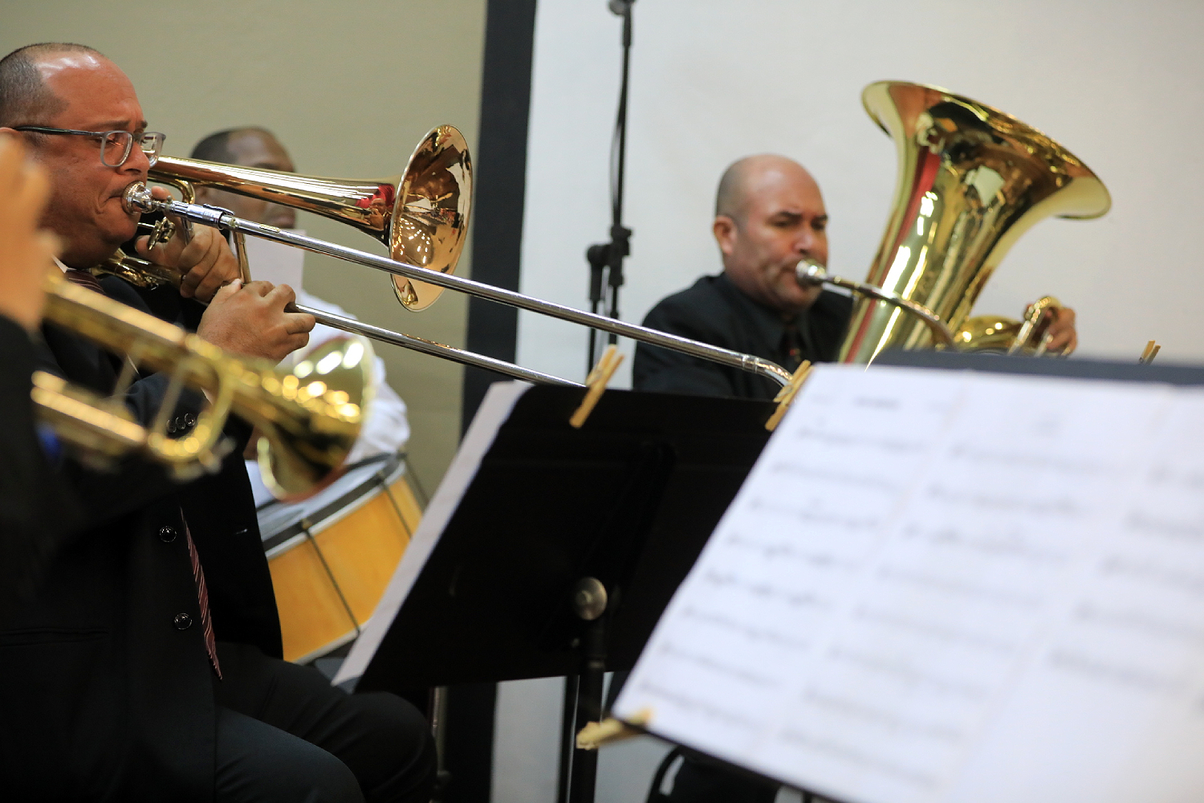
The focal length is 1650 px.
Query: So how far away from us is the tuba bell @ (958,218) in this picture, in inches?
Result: 85.9 inches
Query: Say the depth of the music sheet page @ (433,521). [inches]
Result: 53.1 inches
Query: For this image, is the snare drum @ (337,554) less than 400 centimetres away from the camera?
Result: yep
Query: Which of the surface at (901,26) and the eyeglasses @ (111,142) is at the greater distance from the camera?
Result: the surface at (901,26)
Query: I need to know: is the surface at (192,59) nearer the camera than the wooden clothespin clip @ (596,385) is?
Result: nope
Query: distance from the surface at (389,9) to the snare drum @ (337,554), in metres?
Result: 0.938 metres
